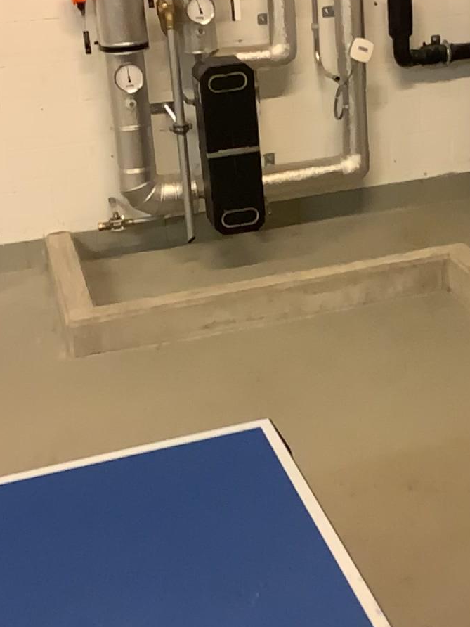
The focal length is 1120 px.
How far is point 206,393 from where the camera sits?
10.5 feet

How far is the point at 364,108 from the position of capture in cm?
426

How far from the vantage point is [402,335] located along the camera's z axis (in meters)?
3.42

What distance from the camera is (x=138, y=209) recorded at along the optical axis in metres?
4.09

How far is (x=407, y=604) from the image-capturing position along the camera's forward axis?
233cm

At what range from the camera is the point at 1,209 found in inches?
161

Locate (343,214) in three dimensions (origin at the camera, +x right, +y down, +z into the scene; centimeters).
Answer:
(42, -38, 425)

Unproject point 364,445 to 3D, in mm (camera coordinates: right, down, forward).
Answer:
(332, 336, 2889)

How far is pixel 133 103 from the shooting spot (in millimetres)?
3903

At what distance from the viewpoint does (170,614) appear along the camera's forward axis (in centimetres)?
120

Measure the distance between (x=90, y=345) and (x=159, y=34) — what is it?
3.60 ft

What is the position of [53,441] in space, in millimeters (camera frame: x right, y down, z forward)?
(-475, 331, 3045)

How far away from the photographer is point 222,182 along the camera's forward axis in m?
3.80
